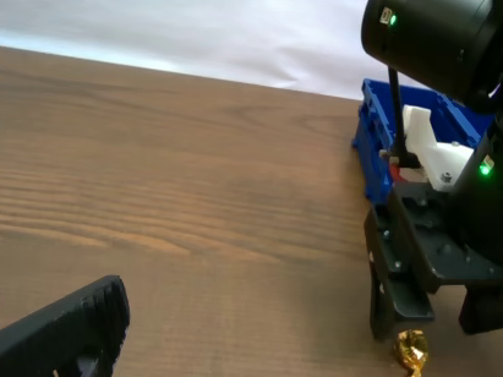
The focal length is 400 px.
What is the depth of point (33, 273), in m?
0.27
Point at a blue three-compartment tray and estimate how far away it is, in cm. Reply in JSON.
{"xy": [459, 125], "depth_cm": 41.8}
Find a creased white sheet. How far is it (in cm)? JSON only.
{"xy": [230, 7], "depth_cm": 54.7}
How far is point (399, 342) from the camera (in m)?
0.27
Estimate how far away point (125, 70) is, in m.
0.57
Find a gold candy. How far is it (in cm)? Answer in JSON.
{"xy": [410, 345], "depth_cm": 26.5}
